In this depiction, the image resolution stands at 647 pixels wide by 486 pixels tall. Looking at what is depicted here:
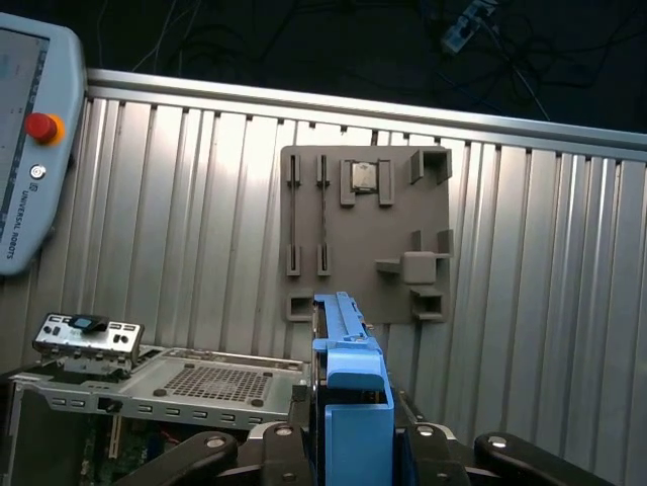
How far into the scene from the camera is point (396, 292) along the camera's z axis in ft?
1.612

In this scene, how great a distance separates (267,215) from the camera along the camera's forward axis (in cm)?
49.7

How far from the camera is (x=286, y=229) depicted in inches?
19.19

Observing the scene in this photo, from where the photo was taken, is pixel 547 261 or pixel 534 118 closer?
pixel 547 261

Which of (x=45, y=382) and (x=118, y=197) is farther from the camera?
(x=118, y=197)

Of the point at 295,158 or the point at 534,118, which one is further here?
the point at 534,118

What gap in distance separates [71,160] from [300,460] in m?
0.522

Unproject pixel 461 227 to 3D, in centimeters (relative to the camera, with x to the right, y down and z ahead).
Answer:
(17.5, -2.7, 50.5)

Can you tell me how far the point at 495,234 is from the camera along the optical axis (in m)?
0.506

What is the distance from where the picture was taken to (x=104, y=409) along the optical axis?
315 millimetres

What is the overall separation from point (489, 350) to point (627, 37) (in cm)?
148.5

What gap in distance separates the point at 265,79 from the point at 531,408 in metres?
1.231

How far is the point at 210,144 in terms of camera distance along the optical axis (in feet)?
1.634

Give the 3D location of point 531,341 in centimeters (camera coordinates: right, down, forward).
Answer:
(26.3, 11.8, 50.3)

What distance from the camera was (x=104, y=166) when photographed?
0.491 meters

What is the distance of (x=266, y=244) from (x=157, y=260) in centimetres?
13.6

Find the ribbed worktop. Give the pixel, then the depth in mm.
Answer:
(201,201), 495 mm

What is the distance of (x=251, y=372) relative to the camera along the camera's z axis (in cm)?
42.1
